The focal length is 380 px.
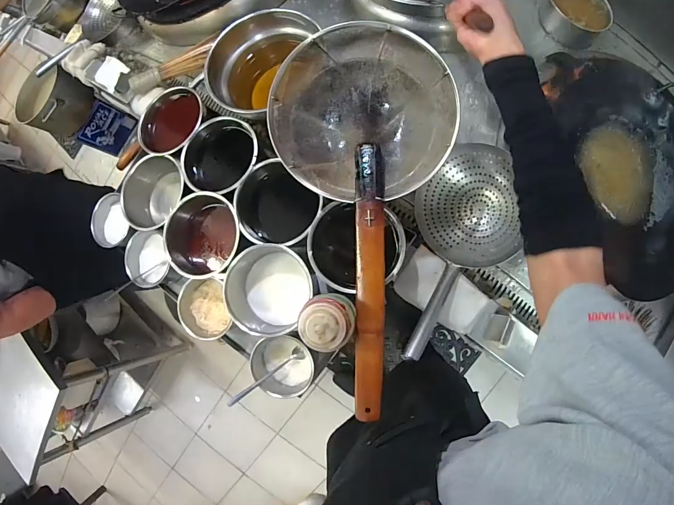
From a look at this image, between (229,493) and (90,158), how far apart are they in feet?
6.64

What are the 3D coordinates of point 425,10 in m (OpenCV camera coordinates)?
(0.199, -0.534, 0.697)

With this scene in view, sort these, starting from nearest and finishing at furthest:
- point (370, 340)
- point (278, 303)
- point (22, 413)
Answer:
point (370, 340) → point (278, 303) → point (22, 413)

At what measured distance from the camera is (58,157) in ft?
6.20

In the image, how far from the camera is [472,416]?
51.5cm

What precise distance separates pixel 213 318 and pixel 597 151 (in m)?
0.86

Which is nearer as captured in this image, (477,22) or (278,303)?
(477,22)

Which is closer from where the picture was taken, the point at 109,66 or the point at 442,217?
the point at 442,217

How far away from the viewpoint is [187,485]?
64.46 inches

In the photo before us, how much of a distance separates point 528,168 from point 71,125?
184.2cm

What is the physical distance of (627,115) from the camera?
1.944ft

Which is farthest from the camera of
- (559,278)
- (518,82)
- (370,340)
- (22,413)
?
(22,413)

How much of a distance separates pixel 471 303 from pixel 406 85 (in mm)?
415

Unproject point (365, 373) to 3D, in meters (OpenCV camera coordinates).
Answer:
(0.043, 0.180, 0.545)

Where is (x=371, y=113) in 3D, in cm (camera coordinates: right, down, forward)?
(5.8, -23.1, 60.2)

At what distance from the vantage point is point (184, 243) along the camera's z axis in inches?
28.07

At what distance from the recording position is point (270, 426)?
1.54 meters

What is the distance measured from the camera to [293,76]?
583 millimetres

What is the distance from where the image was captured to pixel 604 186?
24.79 inches

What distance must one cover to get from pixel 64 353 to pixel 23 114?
1.13 metres

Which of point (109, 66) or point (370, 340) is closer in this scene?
point (370, 340)

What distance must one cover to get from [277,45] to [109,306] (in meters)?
1.33

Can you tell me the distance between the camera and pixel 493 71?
1.317 ft
